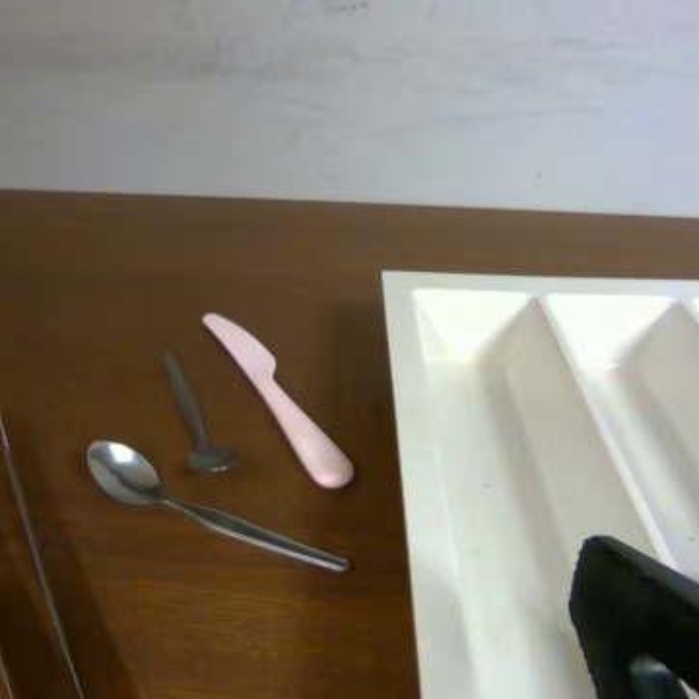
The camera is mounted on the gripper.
### To move the spoon located at (125, 474) away from the middle of the image, do I slide it left or right?
left

### Suppose the spoon located at (125, 474) stays put and the gripper edges right from the camera's view. Does the gap between them shrink?
no

### To hold on to the part of the tray located at (659, 414) with a single half-width crop, which side should I cut away, right or left?
left

